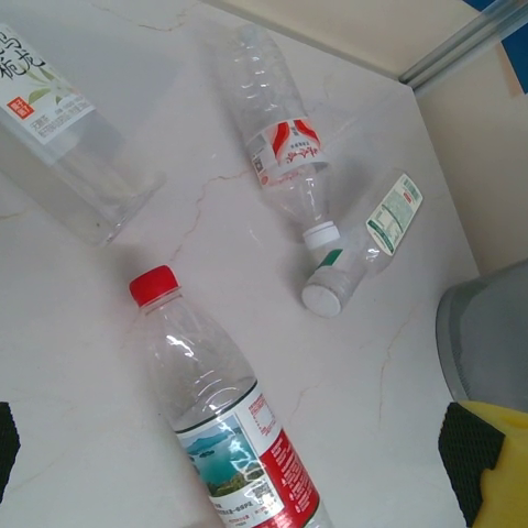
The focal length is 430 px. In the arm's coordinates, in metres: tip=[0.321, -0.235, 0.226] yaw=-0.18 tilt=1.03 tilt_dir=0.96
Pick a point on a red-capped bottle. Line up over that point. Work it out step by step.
Red-capped bottle: at (218, 424)
Going straight down, the gripper lands at: (25, 452)
Error right in the image ≈ 0.100 m
Error up in the image ≈ 0.016 m
Image right, in the arm's axes = (cos(yaw), sin(yaw)) = (cos(-0.18), sin(-0.18)) = (0.984, -0.179)
Image up, in the arm's axes = (-sin(yaw), cos(yaw)) = (0.179, 0.984)
Move = error right × image right + error up × image up = 0.100 × (0.984, -0.179) + 0.016 × (0.179, 0.984) = (0.101, -0.002) m
Goal = tip + move = (0.321, -0.235) + (0.101, -0.002) = (0.422, -0.237) m
Distance to move = √(0.101² + (-0.002)²) = 0.101 m
Lined up to begin with (within 0.02 m)? 0.101 ≥ 0.02, so no
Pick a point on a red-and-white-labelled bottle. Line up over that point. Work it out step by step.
Red-and-white-labelled bottle: at (278, 138)
Going straight down, the gripper lands at: (25, 452)
Error right in the image ≈ 0.161 m
Error up in the image ≈ 0.264 m
Image right, in the arm's axes = (cos(yaw), sin(yaw)) = (cos(-0.18), sin(-0.18)) = (0.984, -0.179)
Image up, in the arm's axes = (-sin(yaw), cos(yaw)) = (0.179, 0.984)
Move = error right × image right + error up × image up = 0.161 × (0.984, -0.179) + 0.264 × (0.179, 0.984) = (0.206, 0.231) m
Goal = tip + move = (0.321, -0.235) + (0.206, 0.231) = (0.527, -0.004) m
Distance to move = √(0.206² + 0.231²) = 0.310 m
Lined up to begin with (within 0.02 m)? 0.310 ≥ 0.02, so no
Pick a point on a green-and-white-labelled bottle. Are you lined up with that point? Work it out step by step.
Green-and-white-labelled bottle: at (377, 231)
Going straight down, the gripper lands at: (25, 452)
Error right in the image ≈ 0.271 m
Error up in the image ≈ 0.196 m
Image right, in the arm's axes = (cos(yaw), sin(yaw)) = (cos(-0.18), sin(-0.18)) = (0.984, -0.179)
Image up, in the arm's axes = (-sin(yaw), cos(yaw)) = (0.179, 0.984)
Move = error right × image right + error up × image up = 0.271 × (0.984, -0.179) + 0.196 × (0.179, 0.984) = (0.302, 0.144) m
Goal = tip + move = (0.321, -0.235) + (0.302, 0.144) = (0.623, -0.091) m
Distance to move = √(0.302² + 0.144²) = 0.335 m
Lined up (within 0.02 m)? 0.335 ≥ 0.02, so no
